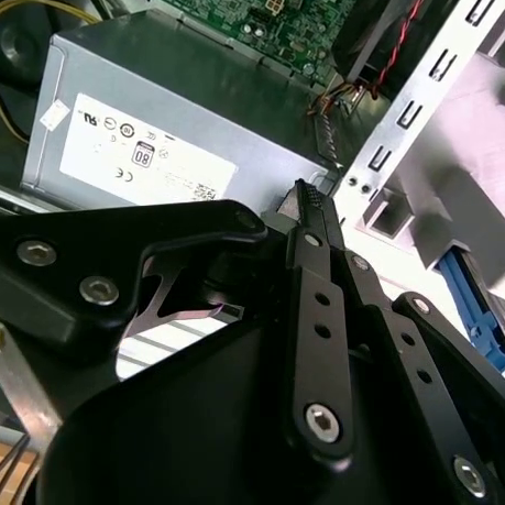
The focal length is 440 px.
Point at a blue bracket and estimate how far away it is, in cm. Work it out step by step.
Position in the image: (481, 324)
Opposite edges: (461, 318), (486, 306)
Apparent span = √((486 - 461)² + (318 - 306)²) = 28 px
Physical span ≈ 1.9 cm
Depth = focal length × physical span / apparent span = 440 × 1.9 / 28 = 29.9 cm
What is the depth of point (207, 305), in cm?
11.3
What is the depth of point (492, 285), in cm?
25.8
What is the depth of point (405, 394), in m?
0.08
